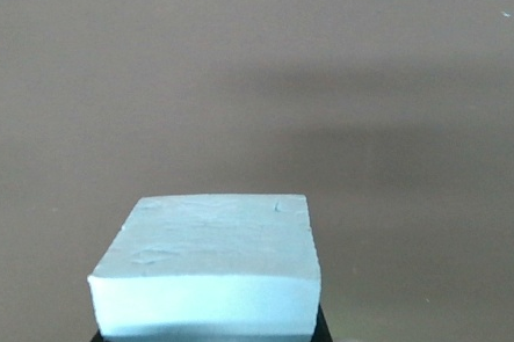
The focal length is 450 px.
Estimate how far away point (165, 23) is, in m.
0.460
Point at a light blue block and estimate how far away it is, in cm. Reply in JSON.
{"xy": [204, 285], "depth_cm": 11.5}
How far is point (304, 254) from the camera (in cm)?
12.3
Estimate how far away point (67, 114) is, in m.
0.501
